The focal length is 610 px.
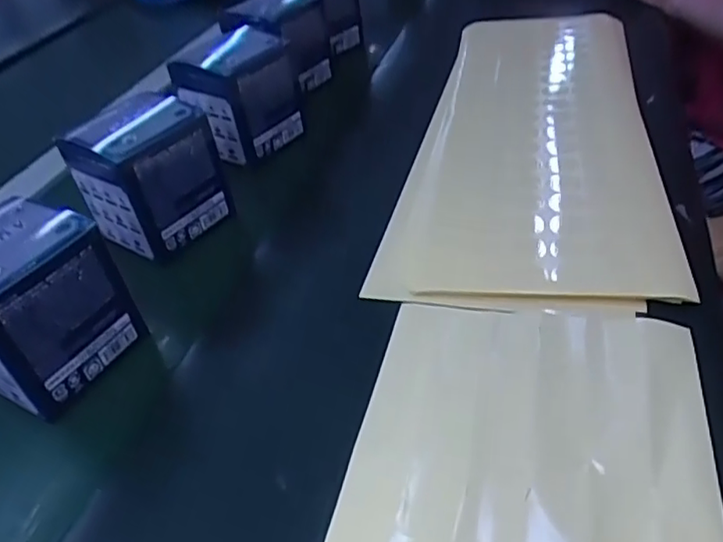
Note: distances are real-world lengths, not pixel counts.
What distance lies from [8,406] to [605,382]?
344mm

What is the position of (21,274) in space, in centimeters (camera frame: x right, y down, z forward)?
(-17.7, 0.2, 31.7)

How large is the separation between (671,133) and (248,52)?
584 millimetres

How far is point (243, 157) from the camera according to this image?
0.55 metres

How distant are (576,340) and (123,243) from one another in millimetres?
338

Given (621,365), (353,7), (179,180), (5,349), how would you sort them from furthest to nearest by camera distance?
1. (353,7)
2. (179,180)
3. (621,365)
4. (5,349)

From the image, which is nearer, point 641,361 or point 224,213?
point 641,361

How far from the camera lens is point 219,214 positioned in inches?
19.18

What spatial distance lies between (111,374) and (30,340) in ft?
0.21

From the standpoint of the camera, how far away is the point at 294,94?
571 mm

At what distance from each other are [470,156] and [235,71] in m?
0.63

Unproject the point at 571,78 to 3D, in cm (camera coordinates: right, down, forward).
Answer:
(20.0, -18.3, 57.8)

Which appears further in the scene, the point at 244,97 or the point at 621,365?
the point at 244,97

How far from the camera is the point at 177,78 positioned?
0.54 m

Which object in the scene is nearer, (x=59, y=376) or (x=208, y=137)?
(x=59, y=376)

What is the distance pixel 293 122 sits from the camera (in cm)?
56.8

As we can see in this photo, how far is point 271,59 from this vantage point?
526mm

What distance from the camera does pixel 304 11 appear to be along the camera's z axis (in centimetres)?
61.7

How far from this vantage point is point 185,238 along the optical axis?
1.534ft

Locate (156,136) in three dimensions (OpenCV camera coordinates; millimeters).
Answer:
(-142, -94, 422)

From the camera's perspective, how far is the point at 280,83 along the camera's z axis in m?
0.55

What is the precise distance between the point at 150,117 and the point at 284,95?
0.505 ft

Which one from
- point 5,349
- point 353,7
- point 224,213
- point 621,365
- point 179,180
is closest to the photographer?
point 5,349
